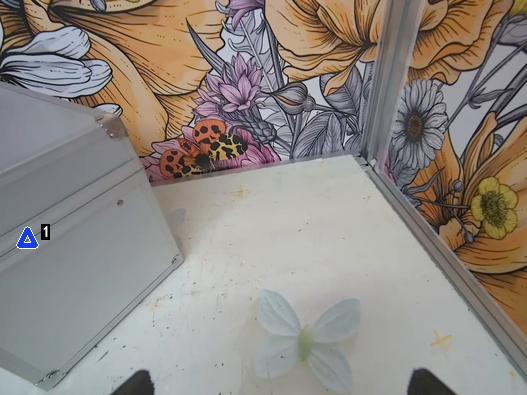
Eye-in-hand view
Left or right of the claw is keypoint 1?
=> left
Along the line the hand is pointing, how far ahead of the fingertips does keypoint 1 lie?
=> ~0.096 metres
